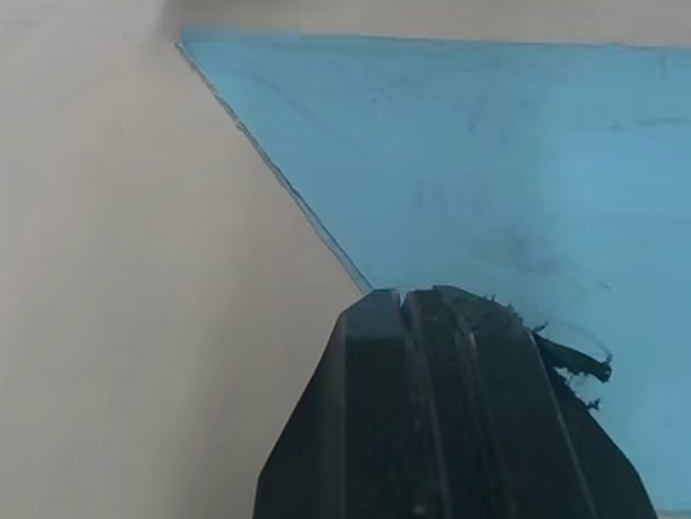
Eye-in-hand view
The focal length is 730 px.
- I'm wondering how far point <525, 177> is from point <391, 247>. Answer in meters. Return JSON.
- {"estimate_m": 0.022}
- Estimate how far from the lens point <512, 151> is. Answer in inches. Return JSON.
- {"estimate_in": 4.3}
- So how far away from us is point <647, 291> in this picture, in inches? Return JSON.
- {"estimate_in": 3.7}
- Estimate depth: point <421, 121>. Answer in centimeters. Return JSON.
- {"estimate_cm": 11.5}
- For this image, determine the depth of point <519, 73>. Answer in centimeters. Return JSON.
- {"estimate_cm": 11.7}
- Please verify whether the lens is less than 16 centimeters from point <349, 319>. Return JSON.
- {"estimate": true}
